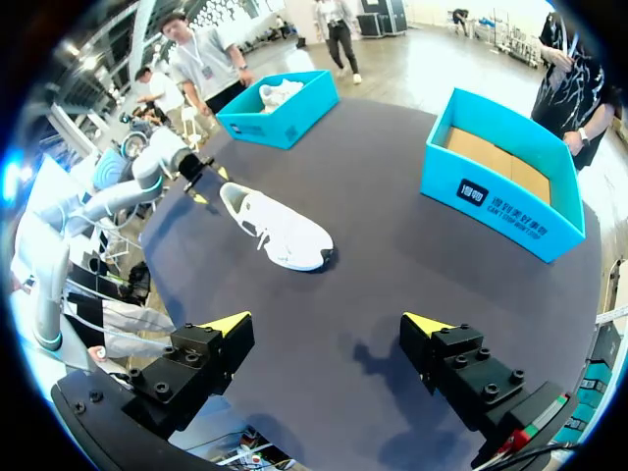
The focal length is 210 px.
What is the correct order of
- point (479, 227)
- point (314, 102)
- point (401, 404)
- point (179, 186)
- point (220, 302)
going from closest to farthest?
point (401, 404), point (479, 227), point (220, 302), point (314, 102), point (179, 186)

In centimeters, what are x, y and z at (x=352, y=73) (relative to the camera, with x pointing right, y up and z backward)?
(37.0, 251.1, -231.5)

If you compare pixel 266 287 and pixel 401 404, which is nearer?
pixel 401 404

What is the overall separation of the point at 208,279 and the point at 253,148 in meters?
0.470

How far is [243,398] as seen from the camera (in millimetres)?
328

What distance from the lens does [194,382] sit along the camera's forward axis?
0.047 m

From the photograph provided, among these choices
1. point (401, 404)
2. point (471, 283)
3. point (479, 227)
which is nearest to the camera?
point (401, 404)

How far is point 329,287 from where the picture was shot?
0.389m

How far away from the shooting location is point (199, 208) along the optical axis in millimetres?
610

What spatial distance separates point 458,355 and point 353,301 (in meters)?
0.311

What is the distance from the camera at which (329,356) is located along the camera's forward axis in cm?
33.4

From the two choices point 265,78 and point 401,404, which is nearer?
point 401,404

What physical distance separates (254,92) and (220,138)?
0.271 meters

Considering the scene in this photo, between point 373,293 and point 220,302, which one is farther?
point 220,302

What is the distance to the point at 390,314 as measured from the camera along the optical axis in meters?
0.338

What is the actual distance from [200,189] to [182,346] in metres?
0.766

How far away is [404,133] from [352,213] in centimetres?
29.6

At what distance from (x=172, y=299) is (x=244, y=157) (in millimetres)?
539

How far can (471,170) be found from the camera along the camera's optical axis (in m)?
0.266

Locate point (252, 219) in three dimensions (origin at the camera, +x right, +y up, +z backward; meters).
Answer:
(-0.150, 0.044, -0.393)

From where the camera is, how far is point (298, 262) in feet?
1.219

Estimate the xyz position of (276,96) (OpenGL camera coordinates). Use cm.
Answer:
(-19.7, 55.1, -62.9)

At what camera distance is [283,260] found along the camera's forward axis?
0.390 meters
